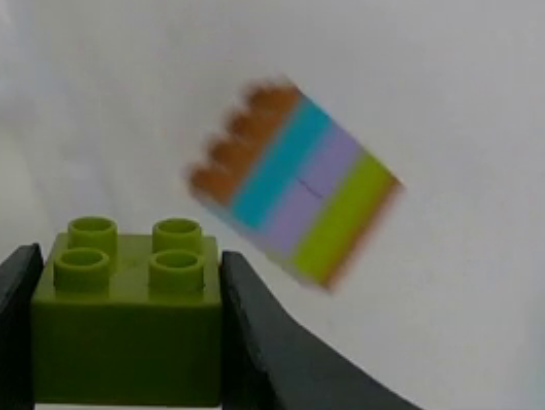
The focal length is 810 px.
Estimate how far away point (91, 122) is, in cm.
36.7
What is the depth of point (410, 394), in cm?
42.8
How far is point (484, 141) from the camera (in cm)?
43.3
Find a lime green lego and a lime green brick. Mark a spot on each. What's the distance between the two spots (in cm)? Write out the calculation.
Lime green lego: at (122, 305), depth ≈ 11.3 cm
Lime green brick: at (356, 200), depth ≈ 37.6 cm
Offset across the image ≈ 9.6 cm
Depth offset = 37.6 − 11.3 = 26.3 cm
Straight-line distance = √(offset across the image² + depth offset²) = √(9.6² + 26.3²) = 28.0 cm
